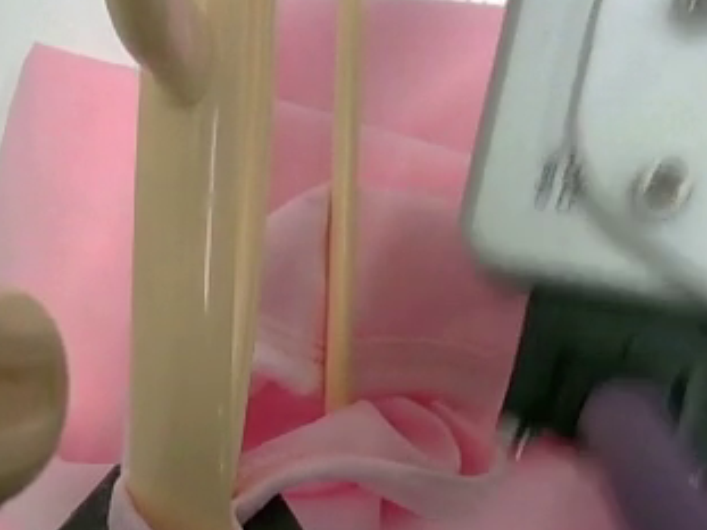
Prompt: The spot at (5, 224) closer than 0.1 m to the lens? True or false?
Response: false

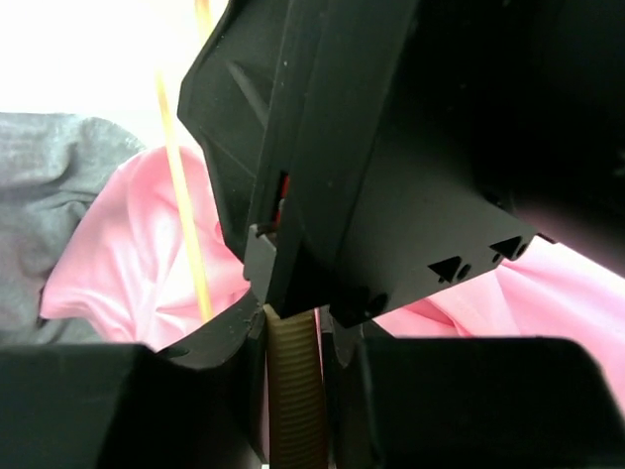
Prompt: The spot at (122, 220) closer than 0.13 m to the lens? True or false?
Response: false

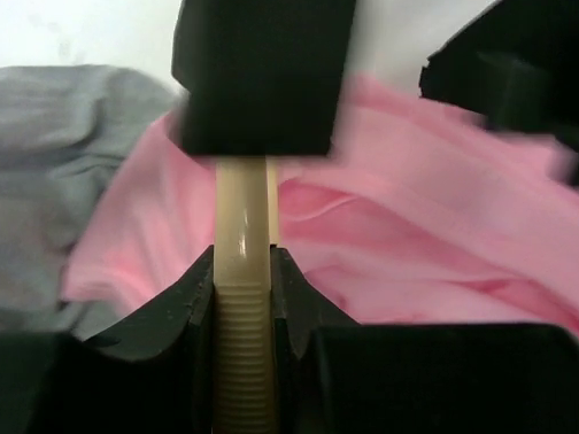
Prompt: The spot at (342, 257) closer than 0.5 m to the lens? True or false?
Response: true

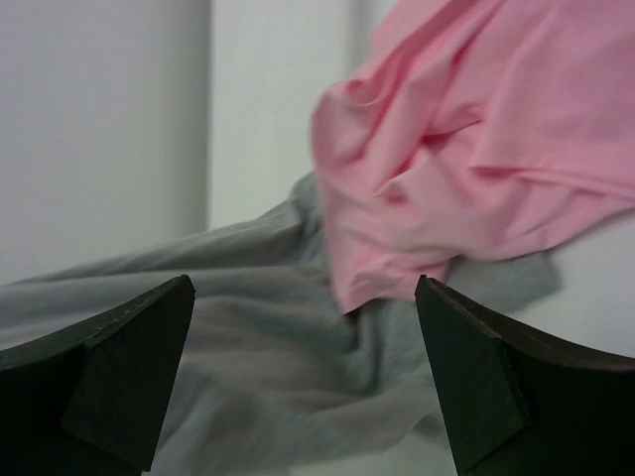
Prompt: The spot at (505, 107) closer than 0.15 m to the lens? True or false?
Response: false

